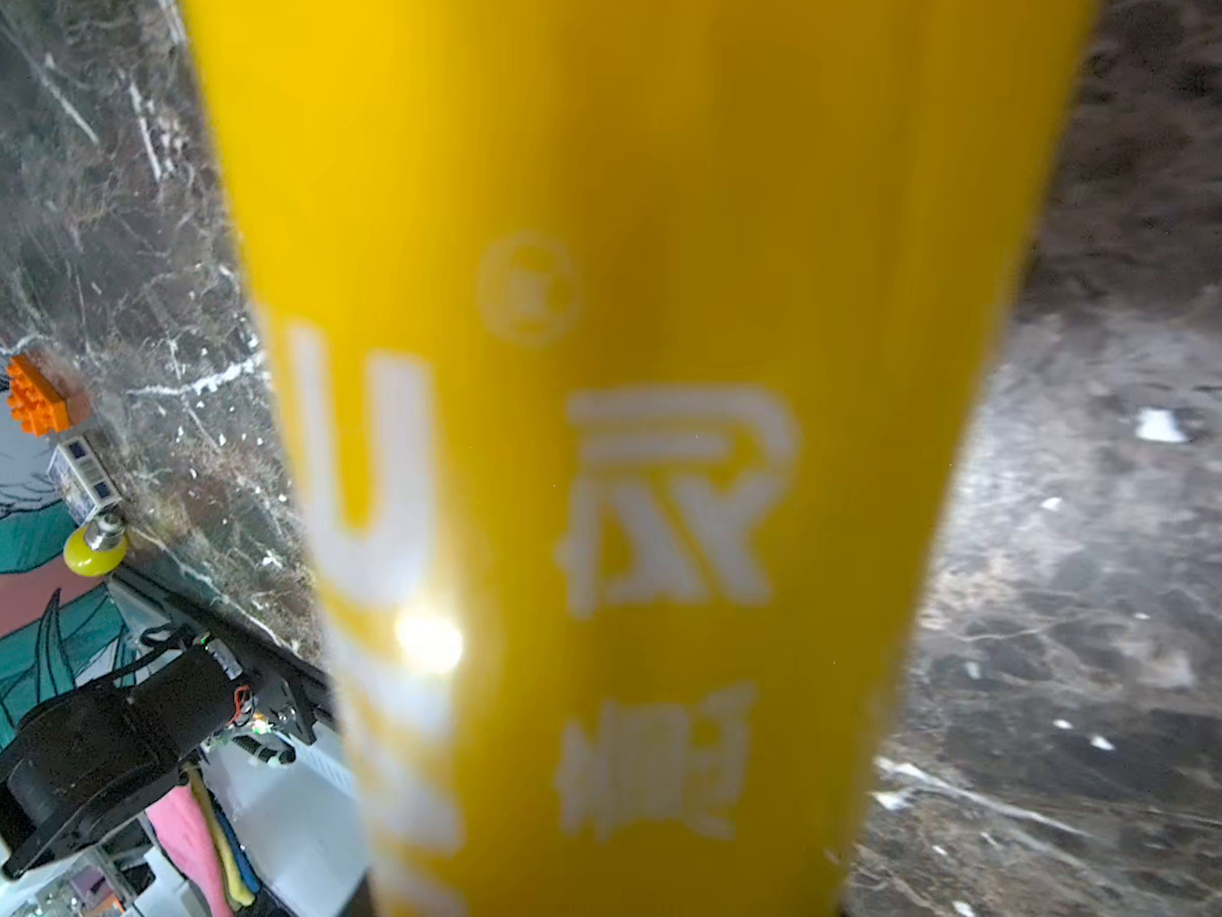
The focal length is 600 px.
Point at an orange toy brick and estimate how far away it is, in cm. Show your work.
Position in the image: (37, 405)
Edges: (8, 373), (58, 430)
Size in the image = √((58 - 8)² + (430 - 373)²) = 76 px
Actual size ≈ 6.1 cm
Distance = focal length · actual size / size in the image = 600 · 6.1 / 76 = 48.2 cm
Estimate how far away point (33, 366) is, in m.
0.512
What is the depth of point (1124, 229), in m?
0.107
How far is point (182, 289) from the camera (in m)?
0.315
